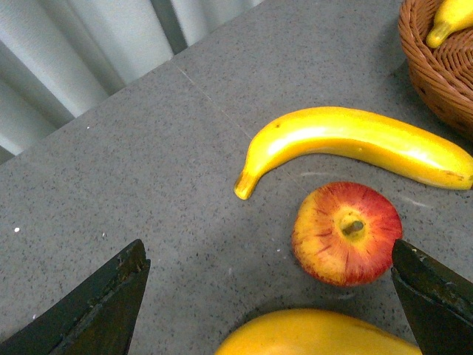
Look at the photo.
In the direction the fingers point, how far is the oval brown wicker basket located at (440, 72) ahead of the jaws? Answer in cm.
16.1 cm
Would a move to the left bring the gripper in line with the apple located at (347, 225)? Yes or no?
No
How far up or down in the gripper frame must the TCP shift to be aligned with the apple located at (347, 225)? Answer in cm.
Down: 5.0 cm
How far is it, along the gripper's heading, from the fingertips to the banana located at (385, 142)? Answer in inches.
5.6 in
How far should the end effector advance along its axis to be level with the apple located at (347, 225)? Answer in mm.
72 mm
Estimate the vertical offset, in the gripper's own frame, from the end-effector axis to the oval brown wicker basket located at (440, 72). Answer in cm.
Up: 3.0 cm
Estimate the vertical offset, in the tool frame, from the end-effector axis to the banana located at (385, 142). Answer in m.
Down: 0.020 m
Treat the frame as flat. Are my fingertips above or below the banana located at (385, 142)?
Below
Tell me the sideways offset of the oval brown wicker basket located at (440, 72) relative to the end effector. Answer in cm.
Right: 15.0 cm
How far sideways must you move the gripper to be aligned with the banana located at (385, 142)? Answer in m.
Right: 0.110 m
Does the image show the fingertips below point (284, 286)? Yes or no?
No
